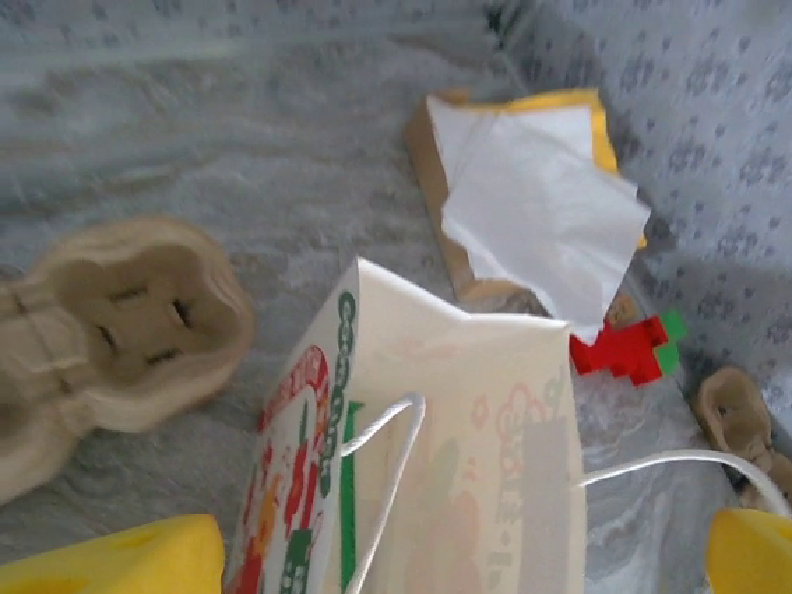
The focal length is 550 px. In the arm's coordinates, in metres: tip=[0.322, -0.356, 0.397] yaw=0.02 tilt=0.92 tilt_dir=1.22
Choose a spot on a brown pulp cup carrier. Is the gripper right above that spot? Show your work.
Brown pulp cup carrier: at (129, 327)
Spot straight below the gripper: (313, 552)
Gap right in the picture ~ -0.095 m
Gap up in the picture ~ 0.129 m
Picture right, in the arm's axes = (cos(yaw), sin(yaw)) = (cos(0.02), sin(0.02)) = (1.000, 0.020)
Picture up, in the arm's axes = (-sin(yaw), cos(yaw)) = (-0.020, 1.000)
Move = gap right * picture right + gap up * picture up = -0.095 * (1.000, 0.020) + 0.129 * (-0.020, 1.000) = (-0.098, 0.127) m
Goal = tip + move = (0.322, -0.356) + (-0.098, 0.127) = (0.224, -0.229) m
Length of the move = sqrt((-0.098)**2 + 0.127**2) = 0.160 m
Lined up (within 0.02 m)? 0.160 >= 0.02, so no
